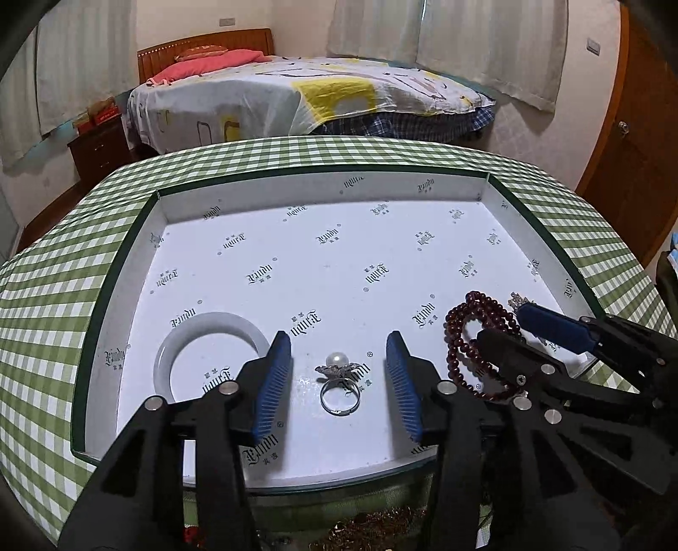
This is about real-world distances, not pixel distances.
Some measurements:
As the crow flies, pixel <279, 84> to pixel <497, 229> is 43.7cm.
When pixel <486, 304> and pixel <373, 477> are compared by camera distance, the farther is pixel <486, 304>.
Pixel <279, 84> appears at a camera distance of 38.2cm.
The real-world distance between pixel <243, 255> and pixel <486, 304> is approximately 16.7cm.
The z-distance from the camera to pixel <542, 211> is 27.0cm.
As for pixel <243, 255> and pixel <497, 229>, the farther away is pixel <497, 229>.
The z-distance from the camera to pixel <540, 268> is 18.1cm.
Straight-line distance, pixel <542, 211> to pixel <373, 477>: 36.8cm.
